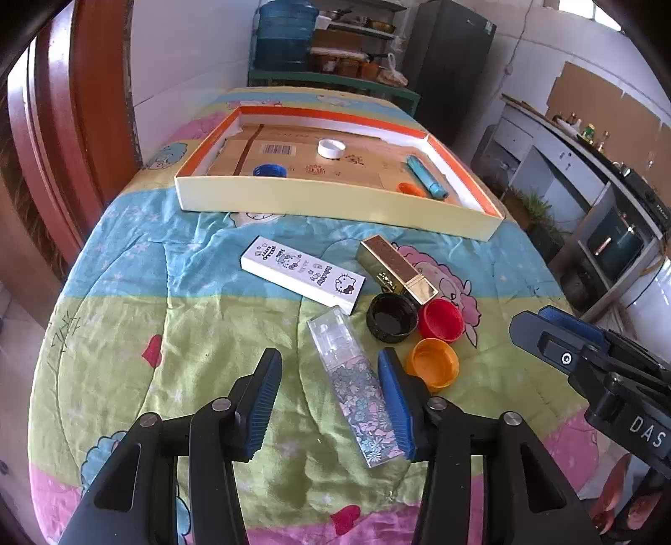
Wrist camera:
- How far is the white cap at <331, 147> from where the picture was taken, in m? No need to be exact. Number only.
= 0.27
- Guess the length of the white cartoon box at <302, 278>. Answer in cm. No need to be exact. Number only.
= 8
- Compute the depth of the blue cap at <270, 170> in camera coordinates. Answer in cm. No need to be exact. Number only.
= 22
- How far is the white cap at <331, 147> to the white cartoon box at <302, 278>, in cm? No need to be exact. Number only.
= 20
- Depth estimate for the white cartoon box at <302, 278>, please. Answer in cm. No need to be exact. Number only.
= 15
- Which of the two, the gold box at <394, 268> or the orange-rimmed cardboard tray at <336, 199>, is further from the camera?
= orange-rimmed cardboard tray
